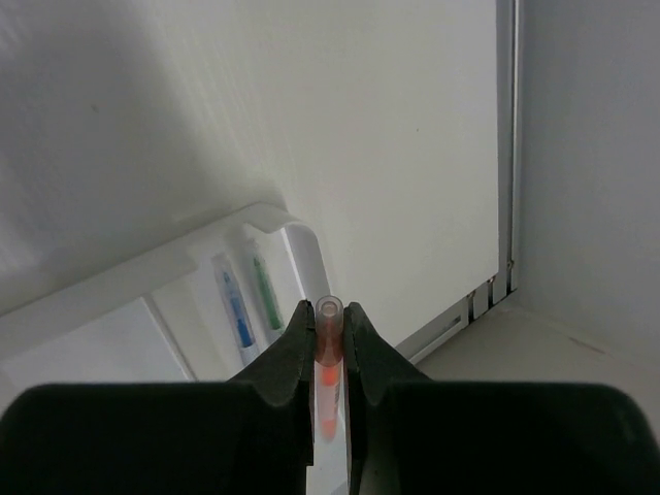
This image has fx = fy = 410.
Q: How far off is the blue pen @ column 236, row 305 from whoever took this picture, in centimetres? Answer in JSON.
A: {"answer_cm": 22.1}
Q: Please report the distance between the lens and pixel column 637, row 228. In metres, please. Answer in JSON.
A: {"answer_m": 0.316}
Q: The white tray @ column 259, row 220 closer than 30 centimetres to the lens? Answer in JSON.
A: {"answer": true}
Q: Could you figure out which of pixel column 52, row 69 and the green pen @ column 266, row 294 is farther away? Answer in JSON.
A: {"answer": "green pen @ column 266, row 294"}
